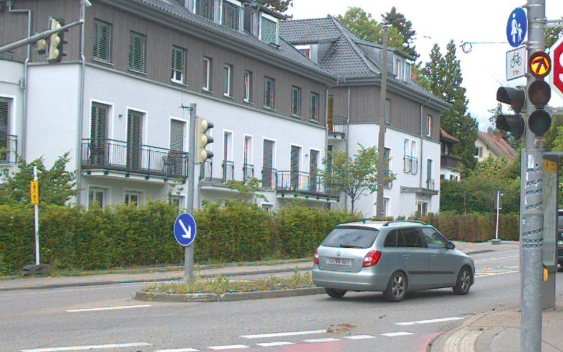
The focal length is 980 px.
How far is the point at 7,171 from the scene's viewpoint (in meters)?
35.7

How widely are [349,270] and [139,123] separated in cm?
2464

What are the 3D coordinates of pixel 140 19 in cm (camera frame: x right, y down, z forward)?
(-562, -598, 4094)

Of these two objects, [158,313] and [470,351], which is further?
[158,313]

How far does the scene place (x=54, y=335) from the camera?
12.8 m

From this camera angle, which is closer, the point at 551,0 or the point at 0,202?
the point at 551,0

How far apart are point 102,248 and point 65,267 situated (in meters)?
1.34

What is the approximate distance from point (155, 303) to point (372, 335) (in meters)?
5.78

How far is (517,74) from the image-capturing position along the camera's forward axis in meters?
10.3

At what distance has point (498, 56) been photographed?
10.2 m

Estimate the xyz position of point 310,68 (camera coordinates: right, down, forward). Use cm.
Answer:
(160, -545, 5258)

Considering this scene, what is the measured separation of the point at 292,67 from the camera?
51.0 m

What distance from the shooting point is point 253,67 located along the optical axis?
48.7 metres

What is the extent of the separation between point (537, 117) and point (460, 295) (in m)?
10.7

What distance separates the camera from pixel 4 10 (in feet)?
130

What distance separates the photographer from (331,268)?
18160 millimetres

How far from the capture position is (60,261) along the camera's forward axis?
1180 inches

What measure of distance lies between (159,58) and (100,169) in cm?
662

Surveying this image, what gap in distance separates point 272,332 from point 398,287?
561 cm

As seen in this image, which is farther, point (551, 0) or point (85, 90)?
point (85, 90)

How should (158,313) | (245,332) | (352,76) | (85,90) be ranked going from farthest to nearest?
(352,76)
(85,90)
(158,313)
(245,332)

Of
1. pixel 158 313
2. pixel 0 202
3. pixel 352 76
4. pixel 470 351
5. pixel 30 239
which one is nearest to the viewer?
pixel 470 351

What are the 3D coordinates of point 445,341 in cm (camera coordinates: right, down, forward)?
(213, 206, 1258)
